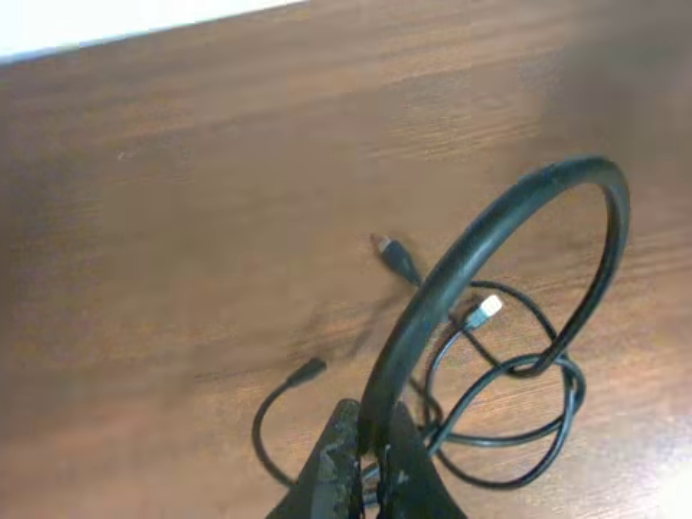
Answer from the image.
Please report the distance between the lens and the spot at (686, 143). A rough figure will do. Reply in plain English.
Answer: 45cm.
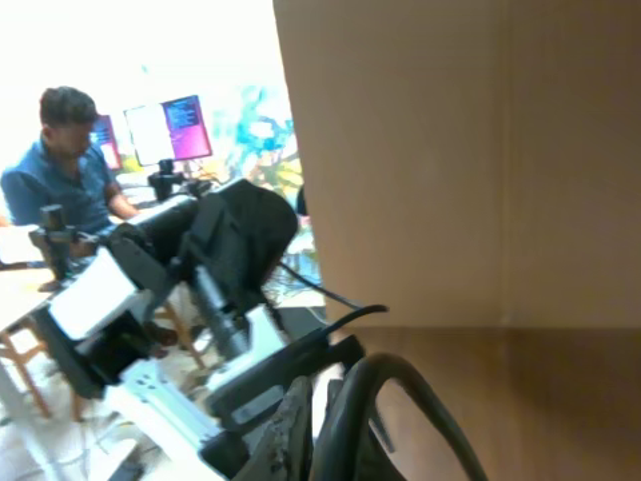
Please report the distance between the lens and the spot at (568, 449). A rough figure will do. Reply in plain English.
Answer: 66cm.
